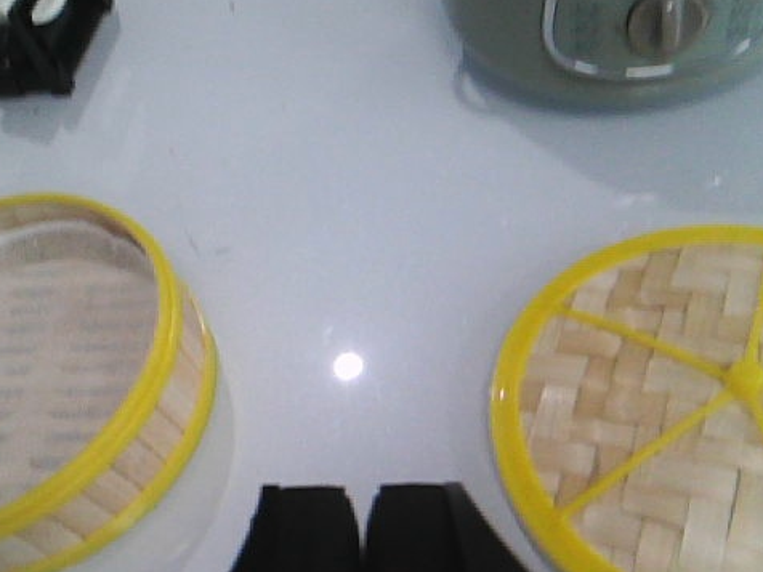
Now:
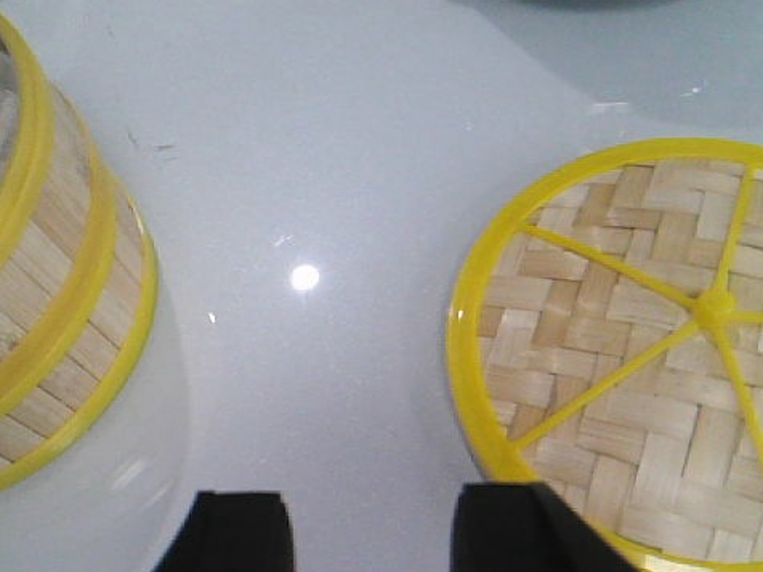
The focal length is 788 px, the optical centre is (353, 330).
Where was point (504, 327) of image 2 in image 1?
[544, 402]
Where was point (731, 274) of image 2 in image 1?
[761, 347]
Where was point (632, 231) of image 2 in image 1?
[662, 310]
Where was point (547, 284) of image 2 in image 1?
[584, 361]
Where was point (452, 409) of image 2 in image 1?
[499, 483]
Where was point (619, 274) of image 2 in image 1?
[652, 350]
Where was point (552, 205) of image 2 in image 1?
[584, 289]
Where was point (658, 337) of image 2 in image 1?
[693, 407]
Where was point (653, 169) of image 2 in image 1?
[678, 254]
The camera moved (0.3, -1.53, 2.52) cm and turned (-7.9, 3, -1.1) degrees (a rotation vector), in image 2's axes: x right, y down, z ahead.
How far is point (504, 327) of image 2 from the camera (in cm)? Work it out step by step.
Match in image 1: (544, 402)
Lens distortion: small
With the camera's turn undone = (544, 402) rotated by (7.9, -3, 1.1) degrees = (500, 296)
Disparity in y = 296 − 327 = -31 px
Pixels from centre = 296 − 330 = -34 px
Depth = (focal length × move down − pixels from centre × move ahead) ÷ disparity = (788 × (-1.53) − (-34) × 2.52) ÷ (-31) = (-1205.64 − (-85.68)) ÷ (-31) = -1119.96 ÷ (-31) = 36.1 cm
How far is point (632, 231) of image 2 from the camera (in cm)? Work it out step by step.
Match in image 1: (662, 310)
Lens distortion: small
With the camera's turn undone = (662, 310) rotated by (7.9, -3, 1.1) degrees = (620, 207)
Disparity in y = 207 − 231 = -24 px
Pixels from centre = 207 − 330 = -123 px
Depth = (focal length × move down − pixels from centre × move ahead) ÷ disparity = (788 × (-1.53) − (-123) × 2.52) ÷ (-24) = (-1205.64 − (-309.96)) ÷ (-24) = -895.68 ÷ (-24) = 37.3 cm
